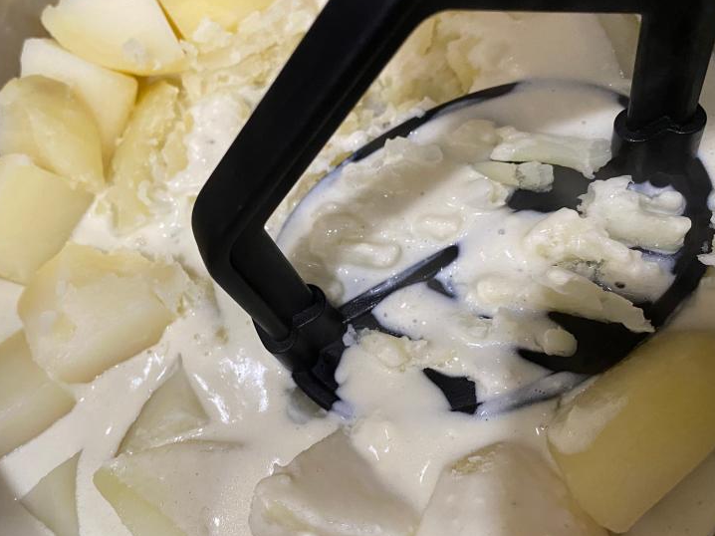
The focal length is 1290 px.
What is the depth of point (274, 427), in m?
0.283
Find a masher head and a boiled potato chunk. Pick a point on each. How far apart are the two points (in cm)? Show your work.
Masher head: pixel (534, 202), depth ≈ 27.7 cm
Boiled potato chunk: pixel (98, 309), depth ≈ 29.0 cm
Gap across the image ≈ 9.9 cm
Depth gap = 29.0 - 27.7 = 1.3 cm
Distance = √(gap across the image² + depth gap²) = √(9.9² + 1.3²) = 10.0 cm
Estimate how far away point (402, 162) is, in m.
0.289
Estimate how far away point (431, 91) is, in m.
0.309
